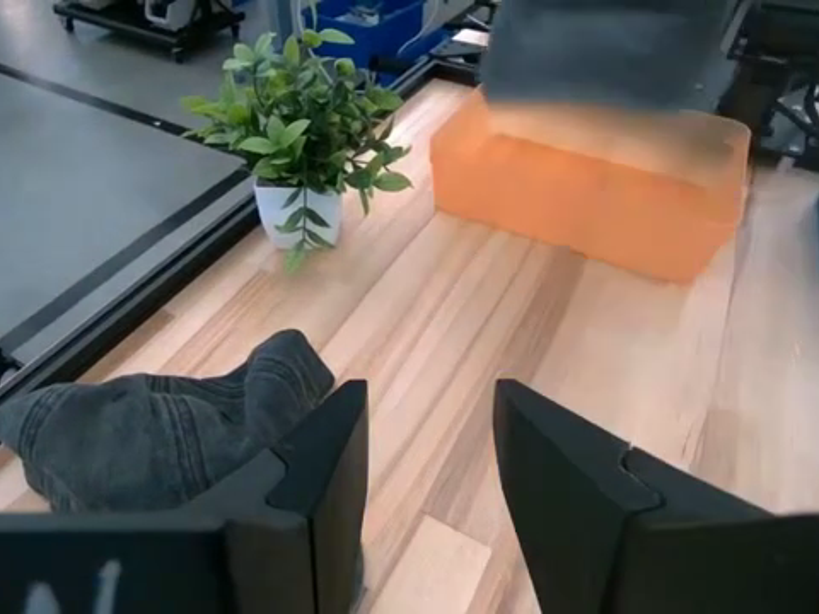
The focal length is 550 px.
Q: Suppose the photo fades out column by column, beginning on the left. Is the grey hat at [127, 444] gone before the middle of the picture?
A: yes
Q: Which direction, left or right, would you tug the grey hat at [127, 444] to get it farther from the middle of the image?
A: left
